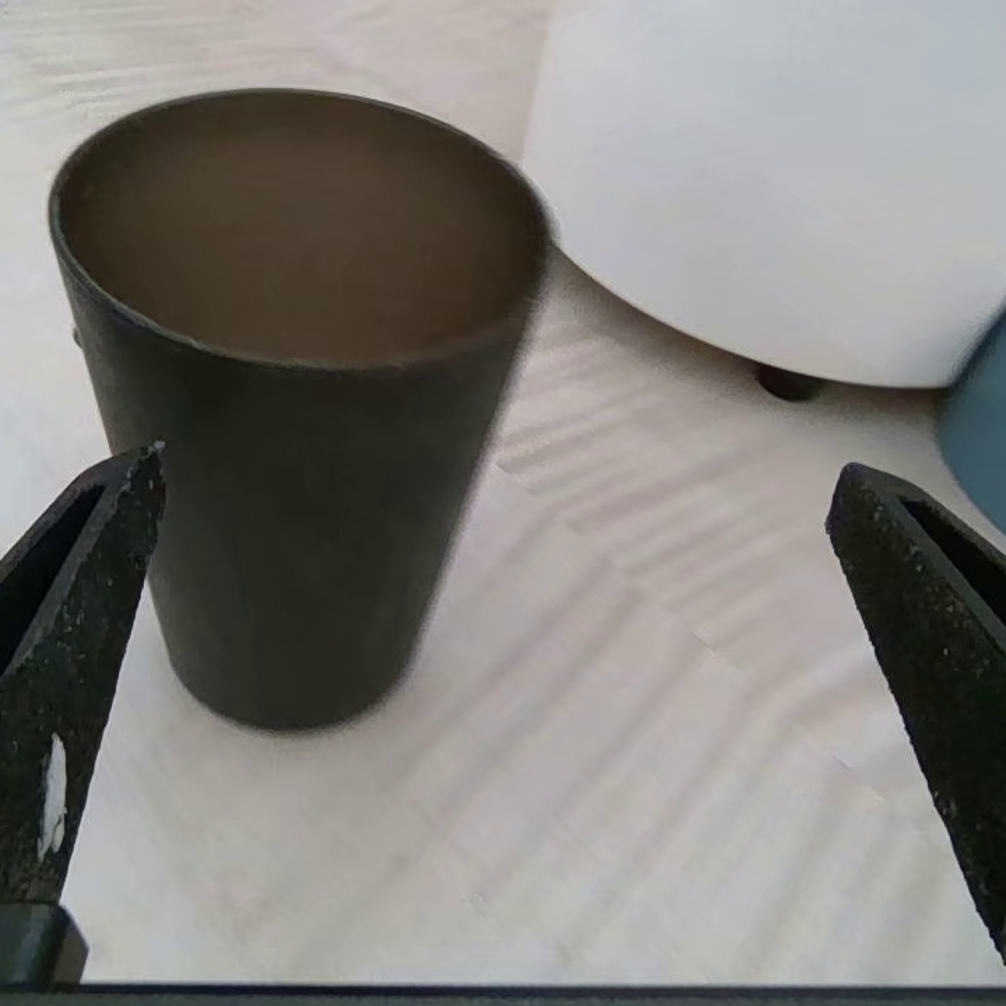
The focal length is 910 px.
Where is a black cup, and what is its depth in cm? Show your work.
Pixel: (306, 239)
Endpoints: (257, 90), (417, 642)
Span in the image = sqrt((417 - 257)^2 + (642 - 90)^2) = 575 px
Physical span: about 11.6 cm
Distance = focal length * physical span / span in the image = 910 * 11.6 / 575 = 18.4 cm
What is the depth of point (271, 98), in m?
0.17
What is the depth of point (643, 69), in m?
0.28
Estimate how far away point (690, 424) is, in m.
0.31
